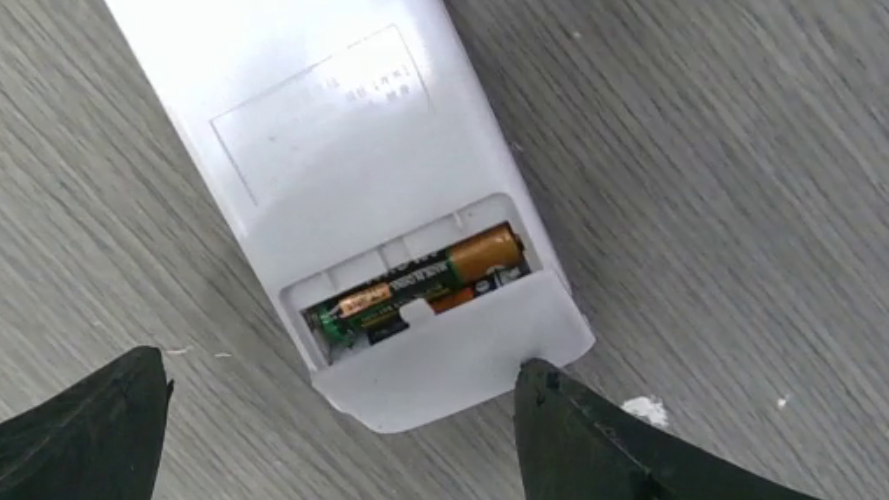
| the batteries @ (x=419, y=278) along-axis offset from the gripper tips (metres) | 0.013 |
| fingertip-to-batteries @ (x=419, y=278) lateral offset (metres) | 0.016 to the right |
